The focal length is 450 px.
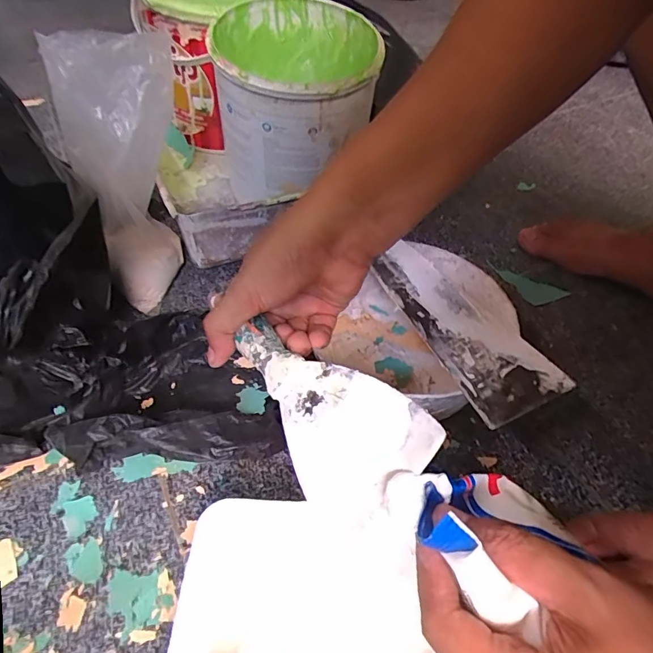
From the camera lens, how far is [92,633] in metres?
0.290

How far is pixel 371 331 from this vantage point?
1.496 feet

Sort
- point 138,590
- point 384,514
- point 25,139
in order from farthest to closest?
point 138,590, point 25,139, point 384,514

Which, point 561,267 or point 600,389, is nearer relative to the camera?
point 600,389

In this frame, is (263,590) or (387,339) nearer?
(263,590)

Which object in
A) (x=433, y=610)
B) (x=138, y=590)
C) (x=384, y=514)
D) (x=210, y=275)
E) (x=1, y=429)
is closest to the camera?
(x=433, y=610)

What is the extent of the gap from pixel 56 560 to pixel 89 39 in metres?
0.394

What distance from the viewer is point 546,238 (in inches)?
21.72

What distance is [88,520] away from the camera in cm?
33.5

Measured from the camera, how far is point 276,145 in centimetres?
46.3

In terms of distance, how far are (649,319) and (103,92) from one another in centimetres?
58.5

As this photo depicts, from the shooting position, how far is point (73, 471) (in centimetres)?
35.9

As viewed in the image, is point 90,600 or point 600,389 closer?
point 90,600

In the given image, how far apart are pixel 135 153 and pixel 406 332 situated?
31.1 cm

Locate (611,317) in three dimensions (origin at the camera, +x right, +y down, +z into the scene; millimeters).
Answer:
(313, -10, 490)

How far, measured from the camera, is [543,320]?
0.488 meters

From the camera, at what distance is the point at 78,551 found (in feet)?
1.055

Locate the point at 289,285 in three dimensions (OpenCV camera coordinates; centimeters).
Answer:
(-2.3, -2.6, 27.9)

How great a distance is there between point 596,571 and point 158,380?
0.359 meters

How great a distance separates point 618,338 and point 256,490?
1.305 ft

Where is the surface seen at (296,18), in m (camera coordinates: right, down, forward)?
(-0.035, -0.354, 0.512)

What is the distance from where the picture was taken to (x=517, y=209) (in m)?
0.625

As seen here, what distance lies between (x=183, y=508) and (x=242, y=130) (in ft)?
1.209
